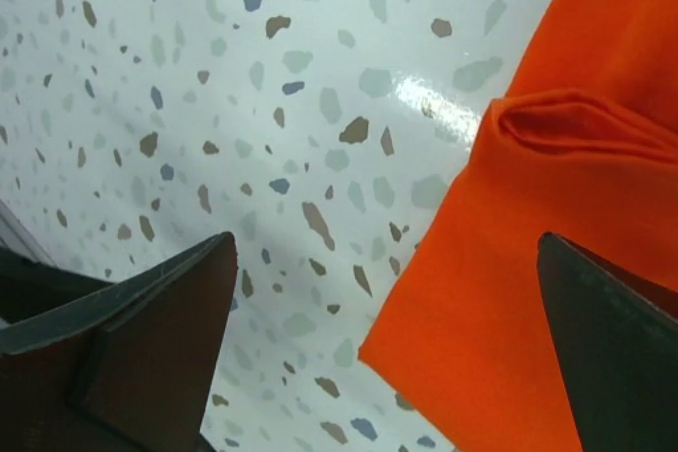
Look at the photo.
forward reach from fingertips to the orange cloth near (642, 139)	3.5 centimeters.
lateral correction for the orange cloth near (642, 139)	Right.
